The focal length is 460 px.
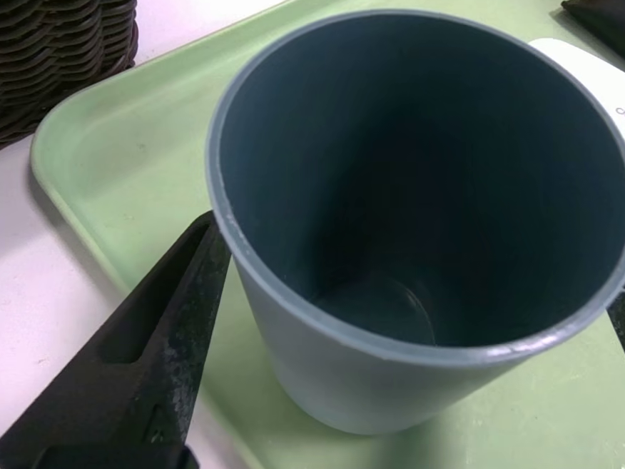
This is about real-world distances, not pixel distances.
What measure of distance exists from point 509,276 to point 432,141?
3.9 cm

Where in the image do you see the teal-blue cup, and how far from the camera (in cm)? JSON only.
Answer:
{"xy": [414, 192], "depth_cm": 12.8}

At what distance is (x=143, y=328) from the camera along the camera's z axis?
0.289ft

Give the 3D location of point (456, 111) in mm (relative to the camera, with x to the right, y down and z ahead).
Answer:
(34, -29, 105)

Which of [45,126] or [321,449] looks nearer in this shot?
[321,449]

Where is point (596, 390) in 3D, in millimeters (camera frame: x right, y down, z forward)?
(102, 56, 153)

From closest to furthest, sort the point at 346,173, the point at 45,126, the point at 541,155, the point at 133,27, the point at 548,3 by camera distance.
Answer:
1. the point at 541,155
2. the point at 346,173
3. the point at 45,126
4. the point at 133,27
5. the point at 548,3

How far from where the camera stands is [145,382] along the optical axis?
75mm

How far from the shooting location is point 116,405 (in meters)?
0.070

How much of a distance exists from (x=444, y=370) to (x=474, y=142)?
0.068 metres

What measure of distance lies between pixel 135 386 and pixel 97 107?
0.171 metres

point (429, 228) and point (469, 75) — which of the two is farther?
point (429, 228)

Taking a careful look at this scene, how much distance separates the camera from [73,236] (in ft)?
0.622

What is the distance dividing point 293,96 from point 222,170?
3.2 centimetres

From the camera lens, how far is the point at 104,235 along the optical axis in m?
0.186

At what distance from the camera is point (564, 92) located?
82 millimetres

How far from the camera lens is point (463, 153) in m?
0.113

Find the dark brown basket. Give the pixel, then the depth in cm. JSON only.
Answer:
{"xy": [0, 56], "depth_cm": 17.0}

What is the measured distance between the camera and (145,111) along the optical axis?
21.8cm
